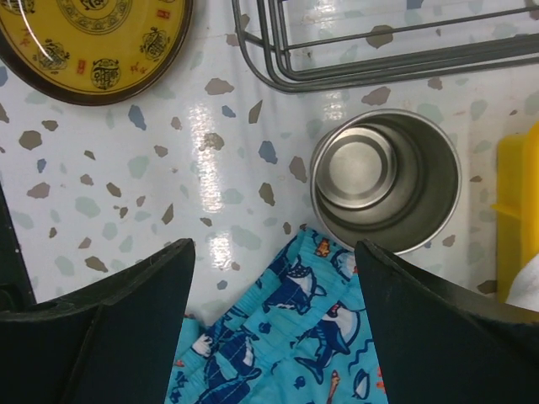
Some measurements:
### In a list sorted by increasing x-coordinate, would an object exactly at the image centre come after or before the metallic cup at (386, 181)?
before

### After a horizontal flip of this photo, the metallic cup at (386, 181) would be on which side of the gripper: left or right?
left

